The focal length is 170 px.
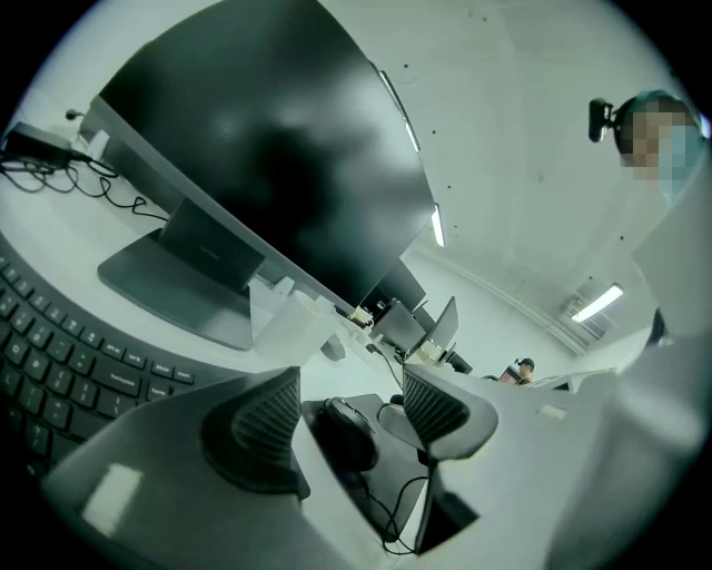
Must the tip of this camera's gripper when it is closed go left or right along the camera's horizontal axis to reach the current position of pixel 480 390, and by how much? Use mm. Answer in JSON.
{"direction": "right", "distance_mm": 52}

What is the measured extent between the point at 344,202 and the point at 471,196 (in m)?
3.40

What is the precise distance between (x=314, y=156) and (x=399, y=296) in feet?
3.26

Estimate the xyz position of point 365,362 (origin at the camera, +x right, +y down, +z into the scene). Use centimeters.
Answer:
(3.3, 25.5, 51.9)

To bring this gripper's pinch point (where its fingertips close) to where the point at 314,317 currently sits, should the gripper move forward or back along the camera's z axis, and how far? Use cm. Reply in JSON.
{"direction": "forward", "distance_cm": 11.3}

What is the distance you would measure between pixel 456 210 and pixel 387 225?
367.3 centimetres

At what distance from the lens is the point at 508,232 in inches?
92.88

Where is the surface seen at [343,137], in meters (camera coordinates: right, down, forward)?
(-0.016, -0.197, 0.182)

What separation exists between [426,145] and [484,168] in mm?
1025

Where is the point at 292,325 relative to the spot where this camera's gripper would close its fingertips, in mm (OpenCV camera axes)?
(-93, 2, 104)

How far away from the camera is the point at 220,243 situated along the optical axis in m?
0.21

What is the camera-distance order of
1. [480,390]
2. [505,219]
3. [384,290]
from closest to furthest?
[480,390]
[384,290]
[505,219]

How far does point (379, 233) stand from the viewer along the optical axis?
29.2cm

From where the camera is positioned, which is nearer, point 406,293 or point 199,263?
point 199,263

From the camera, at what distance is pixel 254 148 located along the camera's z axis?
0.14m

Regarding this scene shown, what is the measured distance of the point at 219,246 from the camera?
0.22m

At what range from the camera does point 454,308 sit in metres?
0.80

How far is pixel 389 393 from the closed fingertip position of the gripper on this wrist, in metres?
0.42

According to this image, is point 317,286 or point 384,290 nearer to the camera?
point 317,286

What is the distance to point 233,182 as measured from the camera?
0.471 feet

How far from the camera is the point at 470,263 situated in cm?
393.8

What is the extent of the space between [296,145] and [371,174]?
4.61 inches

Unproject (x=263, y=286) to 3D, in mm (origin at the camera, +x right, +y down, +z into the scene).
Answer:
(-235, 6, 398)

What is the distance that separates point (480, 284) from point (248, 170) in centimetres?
480.3

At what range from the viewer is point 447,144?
77.18 inches

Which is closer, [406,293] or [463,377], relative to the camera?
[463,377]

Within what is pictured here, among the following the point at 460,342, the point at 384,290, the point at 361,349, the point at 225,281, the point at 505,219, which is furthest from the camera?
the point at 460,342
